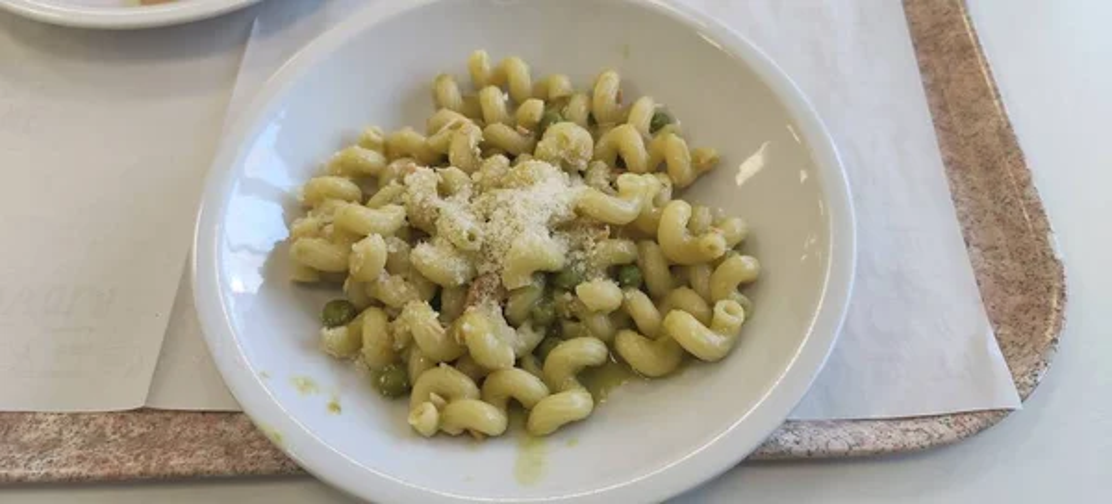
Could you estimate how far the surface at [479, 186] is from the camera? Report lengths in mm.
Roughly 505 millimetres from the viewpoint.

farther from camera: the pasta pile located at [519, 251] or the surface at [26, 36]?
The surface at [26, 36] is more distant.

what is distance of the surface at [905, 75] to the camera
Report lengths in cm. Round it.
58 centimetres from the camera.

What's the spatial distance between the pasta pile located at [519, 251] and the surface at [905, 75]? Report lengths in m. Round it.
About 0.21 metres, straight-line.

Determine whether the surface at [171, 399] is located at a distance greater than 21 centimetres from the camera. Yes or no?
Yes

